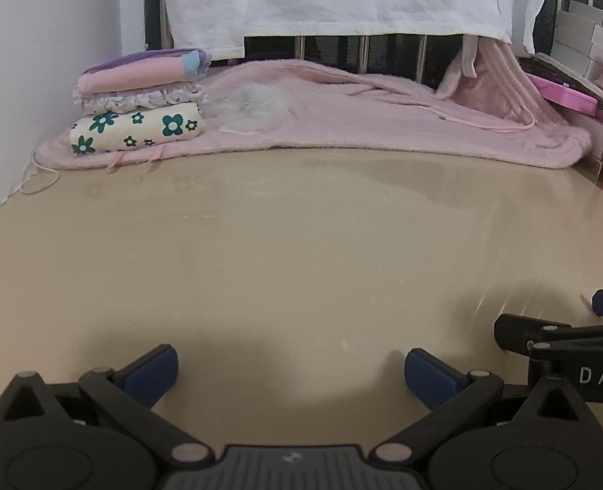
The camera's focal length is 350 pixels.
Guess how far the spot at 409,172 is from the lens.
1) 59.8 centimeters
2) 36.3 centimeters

2)

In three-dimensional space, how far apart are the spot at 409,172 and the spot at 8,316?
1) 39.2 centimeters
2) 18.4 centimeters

1)

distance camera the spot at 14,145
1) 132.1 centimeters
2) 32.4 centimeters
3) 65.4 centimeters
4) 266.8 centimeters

2)

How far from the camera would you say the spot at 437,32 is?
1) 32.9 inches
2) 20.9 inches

2)

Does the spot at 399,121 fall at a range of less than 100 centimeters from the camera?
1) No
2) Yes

2)

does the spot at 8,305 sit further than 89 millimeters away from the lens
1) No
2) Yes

2)

